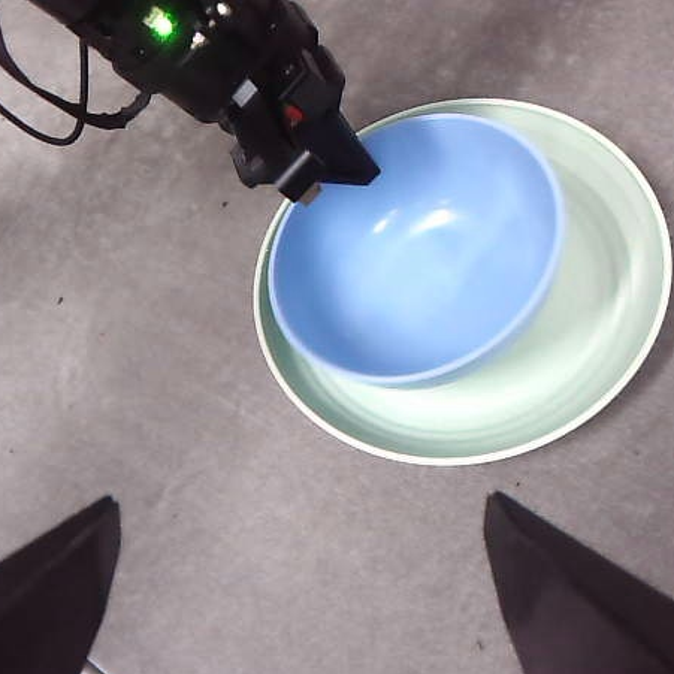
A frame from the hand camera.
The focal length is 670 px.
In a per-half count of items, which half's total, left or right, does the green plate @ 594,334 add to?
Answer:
right
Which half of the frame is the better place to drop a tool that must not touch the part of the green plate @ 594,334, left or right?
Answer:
left
